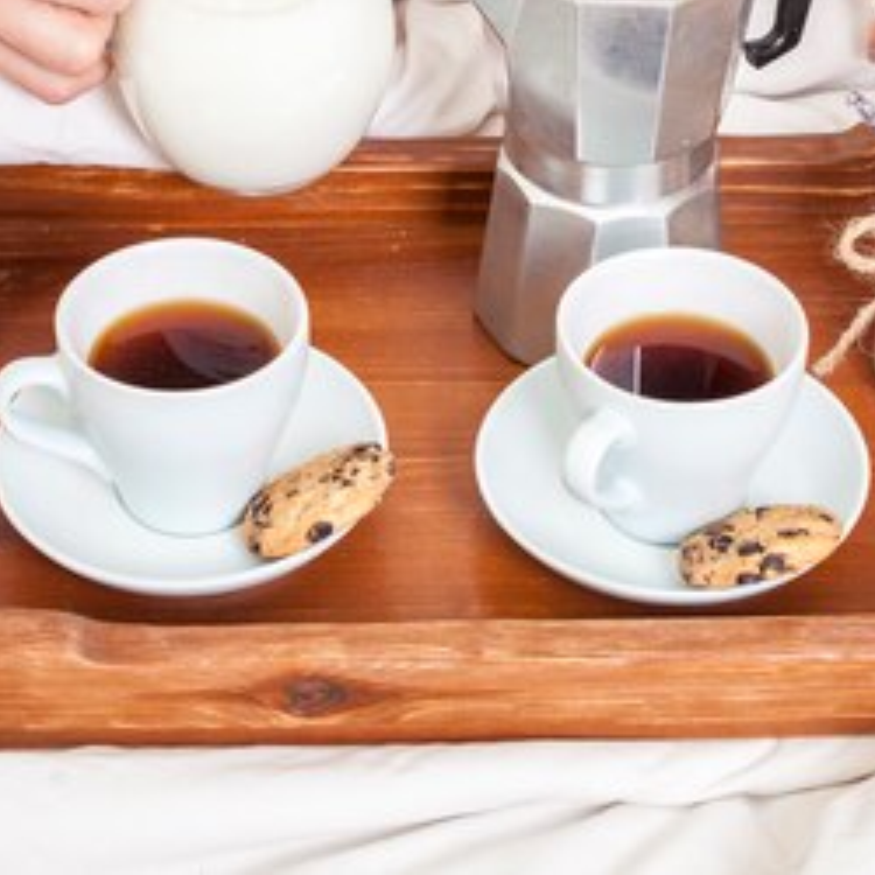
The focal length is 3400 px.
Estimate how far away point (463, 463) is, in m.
1.25
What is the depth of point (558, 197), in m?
1.27
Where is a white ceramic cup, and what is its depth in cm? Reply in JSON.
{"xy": [166, 425], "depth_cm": 115.0}
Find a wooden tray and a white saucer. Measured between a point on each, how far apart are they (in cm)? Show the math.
Wooden tray: at (435, 544), depth ≈ 121.8 cm
White saucer: at (155, 554), depth ≈ 119.4 cm
Gap across the image ≈ 9.7 cm
Depth gap = 121.8 - 119.4 = 2.4 cm
Distance = √(gap across the image² + depth gap²) = √(9.7² + 2.4²) = 10.0 cm
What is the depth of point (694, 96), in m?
1.24
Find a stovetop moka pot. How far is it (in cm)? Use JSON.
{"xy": [628, 54], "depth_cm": 120.9}
